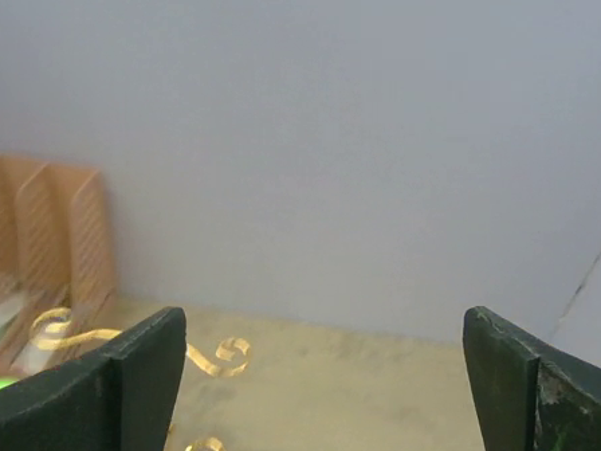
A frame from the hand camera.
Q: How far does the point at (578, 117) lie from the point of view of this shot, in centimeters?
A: The point at (578, 117) sits about 72.1 cm away.
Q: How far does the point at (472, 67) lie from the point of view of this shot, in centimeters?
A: The point at (472, 67) sits about 70.1 cm away.
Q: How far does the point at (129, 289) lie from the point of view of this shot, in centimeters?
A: The point at (129, 289) sits about 101.7 cm away.
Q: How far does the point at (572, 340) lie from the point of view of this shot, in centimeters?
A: The point at (572, 340) sits about 88.7 cm away.
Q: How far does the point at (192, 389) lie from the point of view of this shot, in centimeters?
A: The point at (192, 389) sits about 85.7 cm away.
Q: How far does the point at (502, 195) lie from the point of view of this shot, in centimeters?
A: The point at (502, 195) sits about 80.7 cm away.
